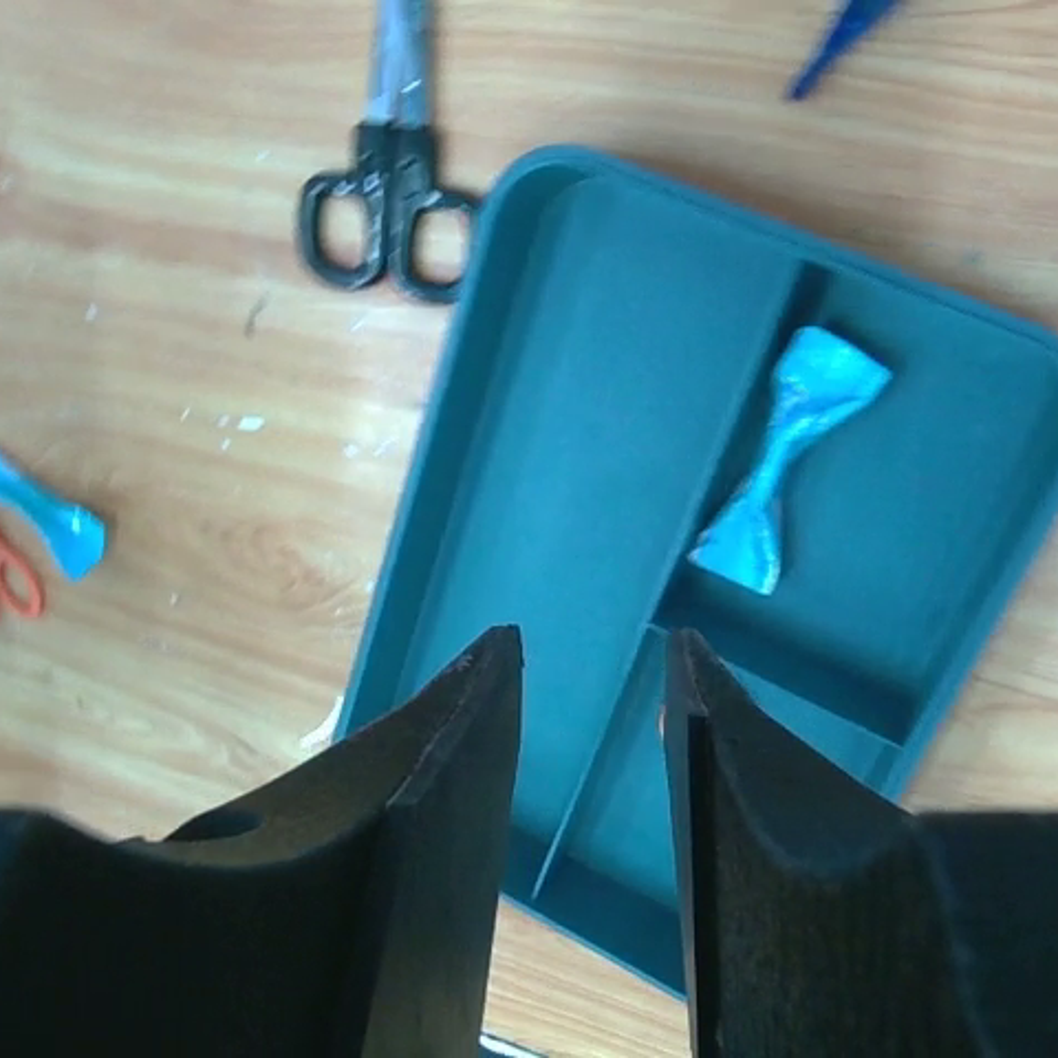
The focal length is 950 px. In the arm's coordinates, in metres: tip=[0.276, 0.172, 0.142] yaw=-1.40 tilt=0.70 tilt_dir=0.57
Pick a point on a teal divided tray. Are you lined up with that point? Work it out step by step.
Teal divided tray: at (640, 296)
Going straight down, the gripper lands at: (741, 504)
Error right in the image ~ -0.031 m
Error up in the image ~ 0.054 m
Image right, in the arm's axes = (cos(yaw), sin(yaw)) = (cos(-1.40), sin(-1.40)) = (0.170, -0.985)
Image up, in the arm's axes = (-sin(yaw), cos(yaw)) = (0.985, 0.170)
Move = error right * image right + error up * image up = -0.031 * (0.170, -0.985) + 0.054 * (0.985, 0.170) = (0.048, 0.040) m
Target = tip + move = (0.276, 0.172) + (0.048, 0.040) = (0.324, 0.212) m
Length of the move = sqrt(0.048**2 + 0.040**2) = 0.062 m
Lined up (within 0.02 m)? 0.062 >= 0.02, so no
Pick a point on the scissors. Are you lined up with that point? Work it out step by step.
Scissors: at (386, 177)
Going straight down, the gripper lands at: (741, 504)
Error right in the image ~ -0.105 m
Error up in the image ~ 0.087 m
Image right, in the arm's axes = (cos(yaw), sin(yaw)) = (cos(-1.40), sin(-1.40)) = (0.170, -0.985)
Image up, in the arm's axes = (-sin(yaw), cos(yaw)) = (0.985, 0.170)
Move = error right * image right + error up * image up = -0.105 * (0.170, -0.985) + 0.087 * (0.985, 0.170) = (0.068, 0.118) m
Target = tip + move = (0.276, 0.172) + (0.068, 0.118) = (0.344, 0.290) m
Length of the move = sqrt(0.068**2 + 0.118**2) = 0.136 m
Lined up (within 0.02 m)? 0.136 >= 0.02, so no
